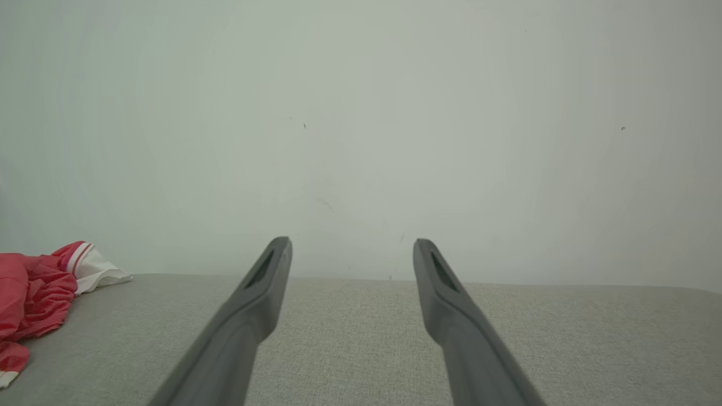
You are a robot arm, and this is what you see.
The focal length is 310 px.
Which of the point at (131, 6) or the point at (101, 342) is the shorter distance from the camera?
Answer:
The point at (101, 342)
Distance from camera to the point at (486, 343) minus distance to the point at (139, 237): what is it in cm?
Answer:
-72.5 cm
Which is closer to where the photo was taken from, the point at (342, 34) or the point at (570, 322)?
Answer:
The point at (570, 322)
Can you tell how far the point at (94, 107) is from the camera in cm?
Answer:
70.6 cm
